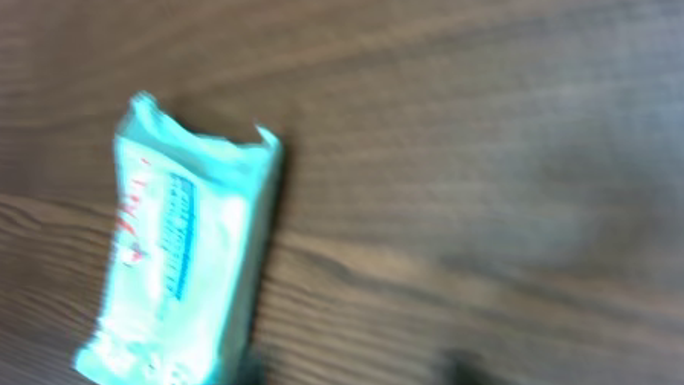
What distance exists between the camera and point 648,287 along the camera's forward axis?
146 mm

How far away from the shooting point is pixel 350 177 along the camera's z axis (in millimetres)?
194

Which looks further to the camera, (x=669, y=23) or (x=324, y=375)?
(x=324, y=375)

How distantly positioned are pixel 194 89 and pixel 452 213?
13.5 centimetres

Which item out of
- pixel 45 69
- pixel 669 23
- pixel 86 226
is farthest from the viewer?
pixel 45 69

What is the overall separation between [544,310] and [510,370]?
23 millimetres

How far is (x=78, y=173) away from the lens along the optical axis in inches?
10.66

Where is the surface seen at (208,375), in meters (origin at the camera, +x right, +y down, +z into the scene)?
(-0.052, 0.071, 0.195)

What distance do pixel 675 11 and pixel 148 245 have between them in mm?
204

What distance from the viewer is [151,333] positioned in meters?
0.203

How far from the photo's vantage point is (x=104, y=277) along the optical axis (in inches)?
10.16

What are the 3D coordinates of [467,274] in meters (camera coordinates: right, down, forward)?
(0.044, 0.029, 0.172)

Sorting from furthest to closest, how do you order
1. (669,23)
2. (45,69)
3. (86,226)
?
(45,69) > (86,226) > (669,23)

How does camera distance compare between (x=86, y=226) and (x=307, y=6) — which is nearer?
(x=307, y=6)

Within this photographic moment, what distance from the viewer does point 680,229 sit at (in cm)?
14.3

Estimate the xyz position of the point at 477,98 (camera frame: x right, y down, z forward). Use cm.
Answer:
(4.7, -3.3, 17.2)

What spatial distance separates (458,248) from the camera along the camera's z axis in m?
0.174

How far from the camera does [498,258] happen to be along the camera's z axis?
0.548 ft

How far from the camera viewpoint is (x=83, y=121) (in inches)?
10.64

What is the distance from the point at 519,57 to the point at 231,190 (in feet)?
0.377

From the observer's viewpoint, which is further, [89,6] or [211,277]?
[89,6]

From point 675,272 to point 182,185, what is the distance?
17.2 cm

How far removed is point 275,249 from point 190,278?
0.036 metres
